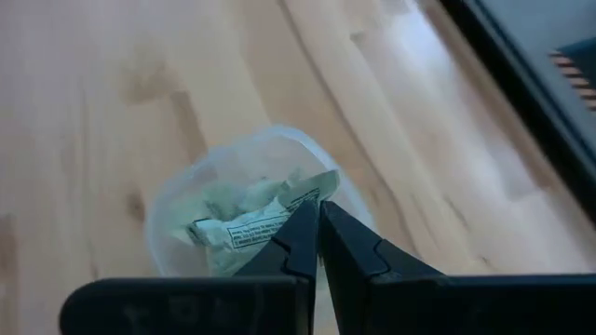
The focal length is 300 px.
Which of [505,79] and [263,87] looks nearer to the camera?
[263,87]

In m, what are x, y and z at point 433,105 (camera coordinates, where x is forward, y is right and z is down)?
(0.227, 0.104, -0.045)

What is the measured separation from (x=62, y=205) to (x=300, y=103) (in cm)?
15.4

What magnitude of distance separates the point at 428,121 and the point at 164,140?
0.18 meters

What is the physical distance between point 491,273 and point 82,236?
241 millimetres

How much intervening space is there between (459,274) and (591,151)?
0.14 metres

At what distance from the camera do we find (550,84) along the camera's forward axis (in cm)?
23.6

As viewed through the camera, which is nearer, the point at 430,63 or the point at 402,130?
the point at 402,130

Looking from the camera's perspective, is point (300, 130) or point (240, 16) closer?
point (300, 130)

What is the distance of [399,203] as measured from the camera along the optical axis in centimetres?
19.6

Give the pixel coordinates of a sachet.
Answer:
(253, 229)

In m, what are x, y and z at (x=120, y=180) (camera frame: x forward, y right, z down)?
(0.176, -0.102, 0.009)

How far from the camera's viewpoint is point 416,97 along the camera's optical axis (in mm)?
227

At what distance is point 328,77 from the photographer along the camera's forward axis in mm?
222

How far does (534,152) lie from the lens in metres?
0.23

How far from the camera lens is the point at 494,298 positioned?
0.04 metres

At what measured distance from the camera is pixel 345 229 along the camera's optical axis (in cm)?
8.3

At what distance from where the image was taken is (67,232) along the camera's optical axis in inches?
6.41
